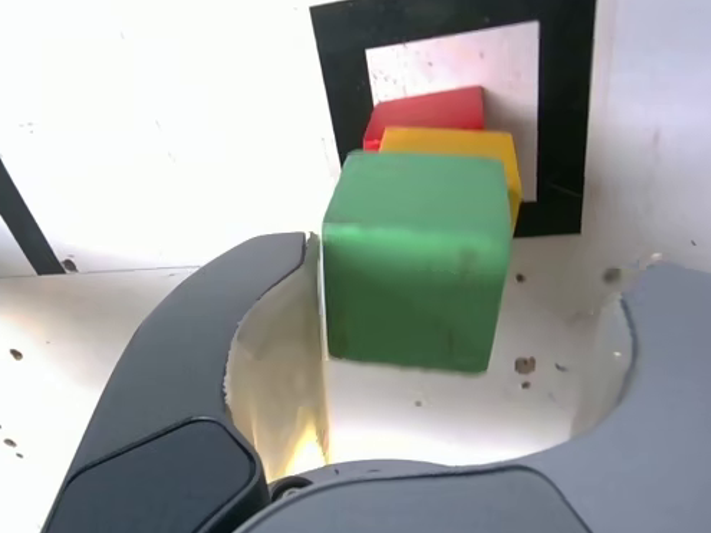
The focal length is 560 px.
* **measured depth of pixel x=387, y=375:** 0.312 metres
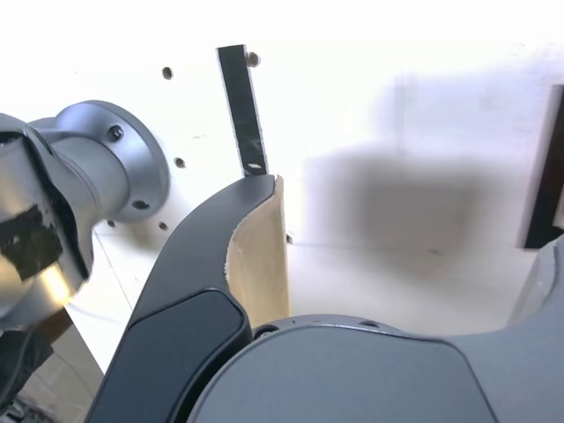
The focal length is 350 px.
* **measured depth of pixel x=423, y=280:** 0.265 metres
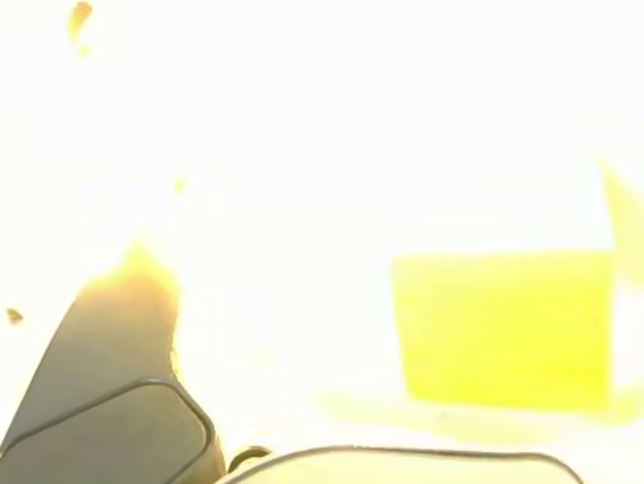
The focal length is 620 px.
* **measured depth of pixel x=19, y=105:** 0.175 metres
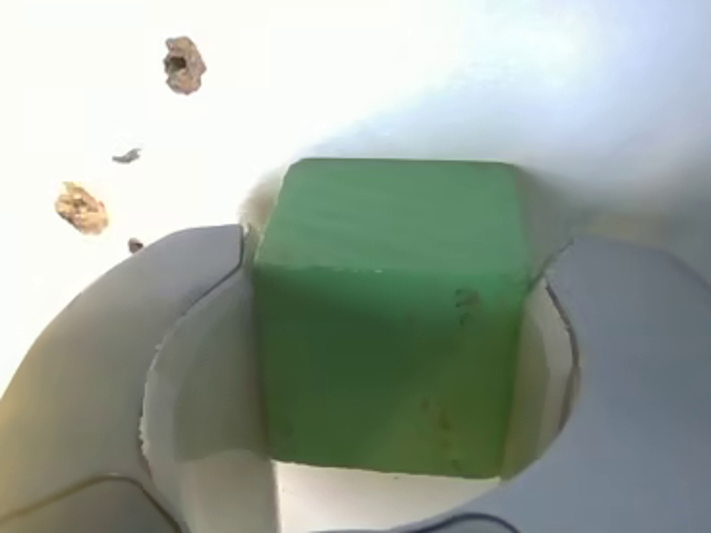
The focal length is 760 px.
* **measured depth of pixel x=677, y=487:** 0.067 metres
